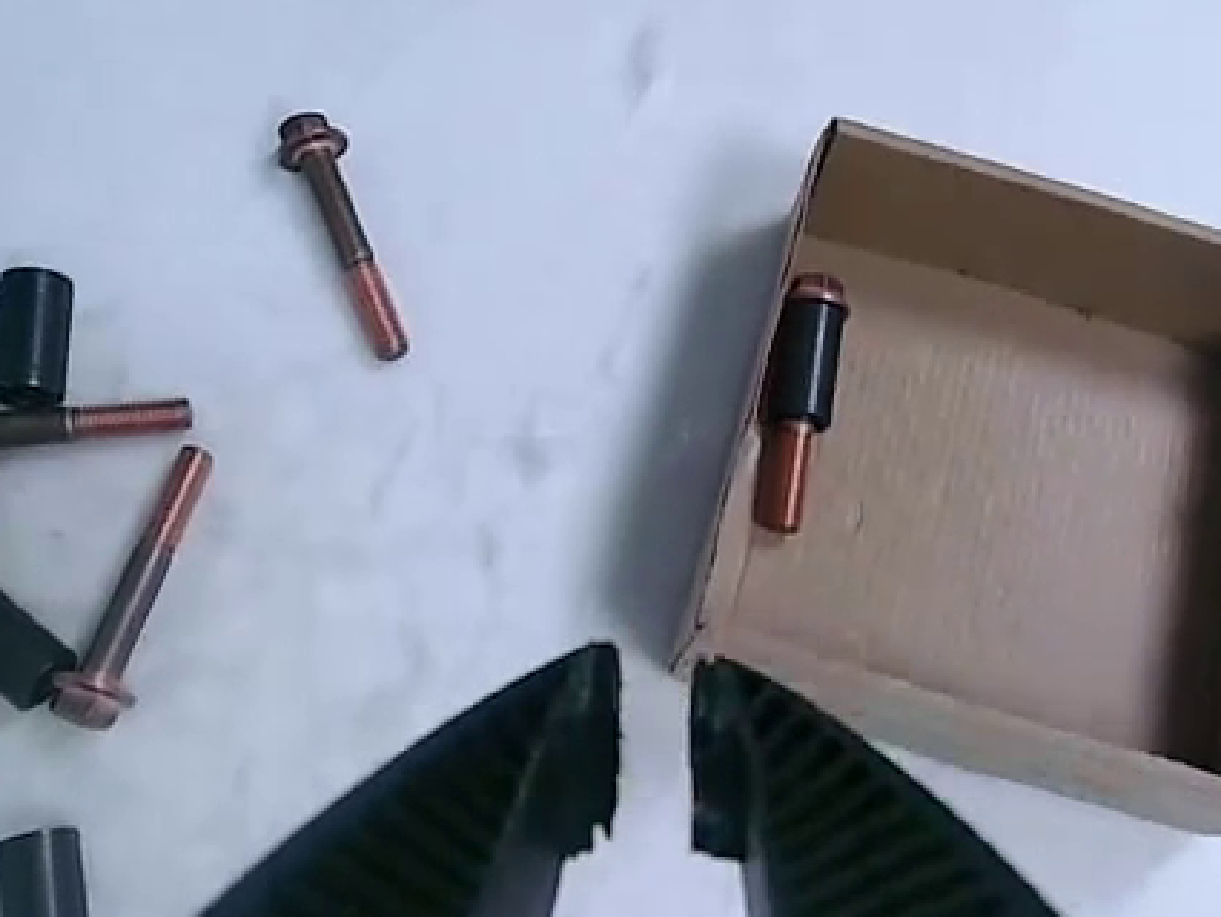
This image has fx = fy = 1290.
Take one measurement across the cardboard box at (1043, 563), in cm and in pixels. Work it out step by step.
Actual size ≈ 15.2 cm
Edges: (985, 771), (1142, 211)
Apparent size = sqrt((1142 - 985)^2 + (771 - 211)^2) = 582 px
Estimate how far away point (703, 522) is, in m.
0.351
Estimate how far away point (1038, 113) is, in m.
0.409
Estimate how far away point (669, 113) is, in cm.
39.0
